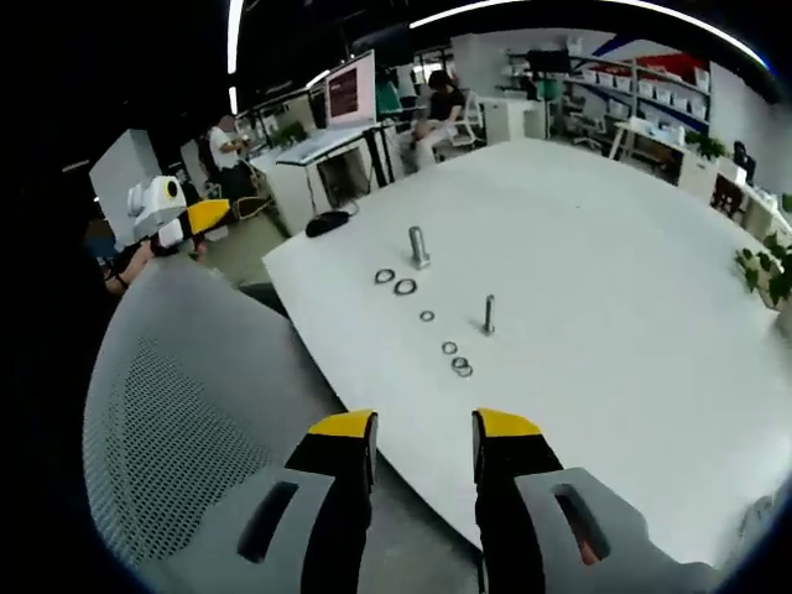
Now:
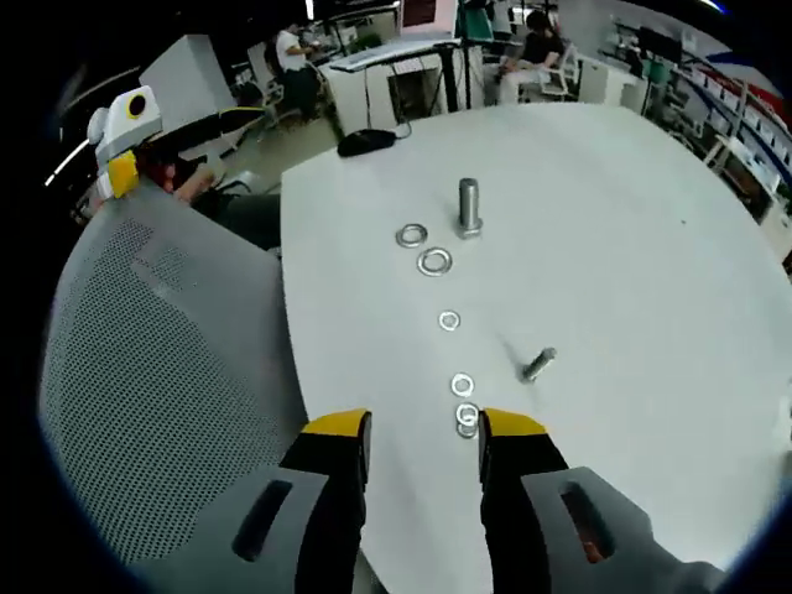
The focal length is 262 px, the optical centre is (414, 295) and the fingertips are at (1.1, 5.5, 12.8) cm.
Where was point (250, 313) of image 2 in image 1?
[274, 364]
